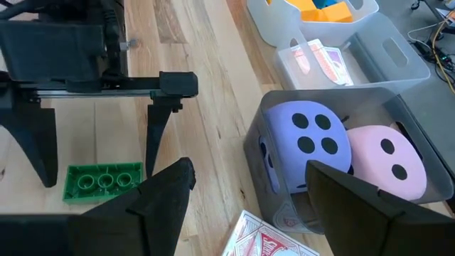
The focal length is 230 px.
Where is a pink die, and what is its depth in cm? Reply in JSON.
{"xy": [387, 164], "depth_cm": 22.6}
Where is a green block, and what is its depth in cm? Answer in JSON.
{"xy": [97, 182], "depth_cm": 21.2}
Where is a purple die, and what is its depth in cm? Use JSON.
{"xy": [308, 134], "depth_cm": 21.9}
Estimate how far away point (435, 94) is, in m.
1.972
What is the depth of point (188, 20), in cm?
37.4
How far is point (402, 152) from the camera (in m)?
0.240
